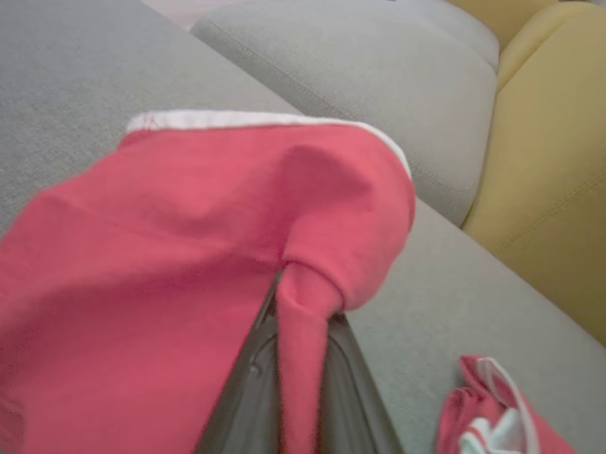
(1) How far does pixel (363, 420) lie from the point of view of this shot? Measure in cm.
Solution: approximately 5.5 centimetres
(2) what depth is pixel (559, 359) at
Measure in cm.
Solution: approximately 25.5 centimetres
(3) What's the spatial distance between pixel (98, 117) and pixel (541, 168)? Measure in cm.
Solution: approximately 50.1 centimetres
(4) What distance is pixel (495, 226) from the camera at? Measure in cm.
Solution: approximately 44.8 centimetres
